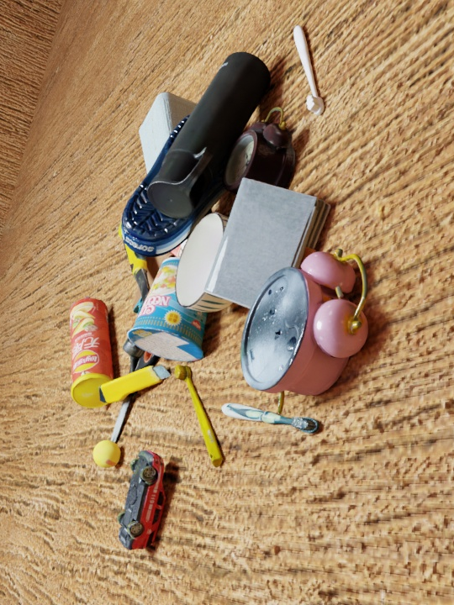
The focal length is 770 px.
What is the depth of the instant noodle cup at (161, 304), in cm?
97.7
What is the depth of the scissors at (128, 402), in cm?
112.8
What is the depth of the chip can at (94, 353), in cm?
130.0
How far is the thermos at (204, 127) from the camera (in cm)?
93.9
